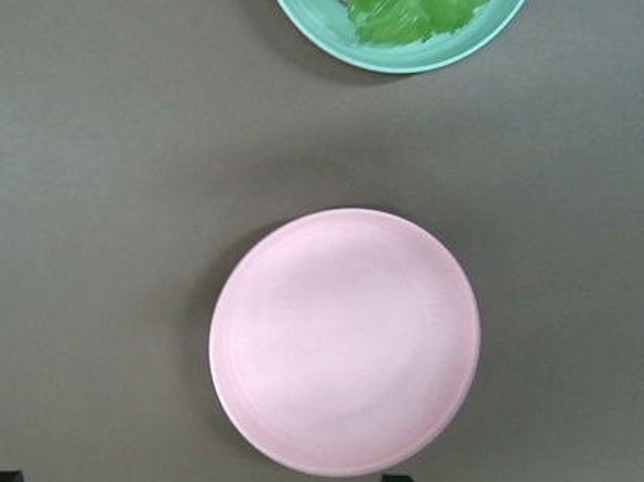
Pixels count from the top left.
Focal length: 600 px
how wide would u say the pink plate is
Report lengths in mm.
199 millimetres.

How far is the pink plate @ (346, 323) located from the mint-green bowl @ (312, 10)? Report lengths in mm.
224 millimetres.

